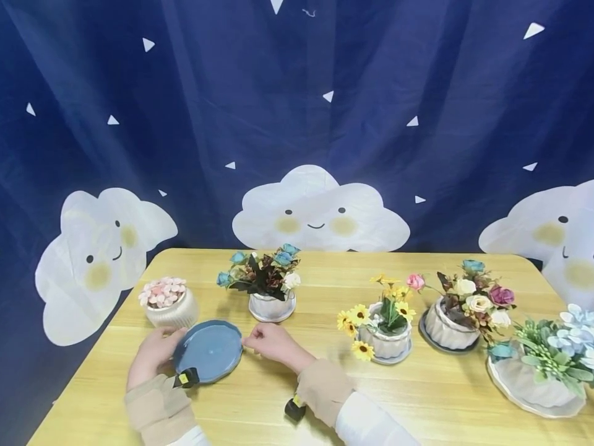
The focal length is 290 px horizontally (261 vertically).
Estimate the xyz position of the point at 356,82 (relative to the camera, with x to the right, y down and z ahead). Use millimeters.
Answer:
(108, -284, 530)

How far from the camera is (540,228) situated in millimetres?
681

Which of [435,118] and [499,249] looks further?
[499,249]

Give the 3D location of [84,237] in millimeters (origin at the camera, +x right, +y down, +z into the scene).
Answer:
(-423, 31, 576)

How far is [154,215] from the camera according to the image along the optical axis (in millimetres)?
820

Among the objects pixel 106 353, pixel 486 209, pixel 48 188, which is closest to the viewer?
pixel 48 188

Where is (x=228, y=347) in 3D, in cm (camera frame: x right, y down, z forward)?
(-13.6, 27.7, 57.9)

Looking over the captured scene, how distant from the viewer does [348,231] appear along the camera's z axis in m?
0.76

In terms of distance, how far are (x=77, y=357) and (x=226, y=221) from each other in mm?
436

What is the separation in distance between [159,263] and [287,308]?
40.0 cm

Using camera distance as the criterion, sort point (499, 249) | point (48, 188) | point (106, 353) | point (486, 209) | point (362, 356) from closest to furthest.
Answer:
point (362, 356), point (48, 188), point (106, 353), point (486, 209), point (499, 249)

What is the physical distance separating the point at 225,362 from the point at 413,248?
0.54 metres

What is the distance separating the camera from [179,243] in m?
0.85

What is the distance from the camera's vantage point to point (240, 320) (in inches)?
24.63

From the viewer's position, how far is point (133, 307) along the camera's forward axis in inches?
26.80

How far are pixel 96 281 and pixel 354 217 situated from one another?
0.60 metres

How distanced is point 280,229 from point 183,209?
261 mm

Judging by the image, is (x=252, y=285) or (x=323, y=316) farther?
(x=323, y=316)

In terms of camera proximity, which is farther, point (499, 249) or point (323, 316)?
point (499, 249)

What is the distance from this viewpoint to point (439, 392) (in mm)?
501

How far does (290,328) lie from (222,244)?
13.64 inches

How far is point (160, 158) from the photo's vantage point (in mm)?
669

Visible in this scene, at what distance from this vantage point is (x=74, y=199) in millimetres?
554
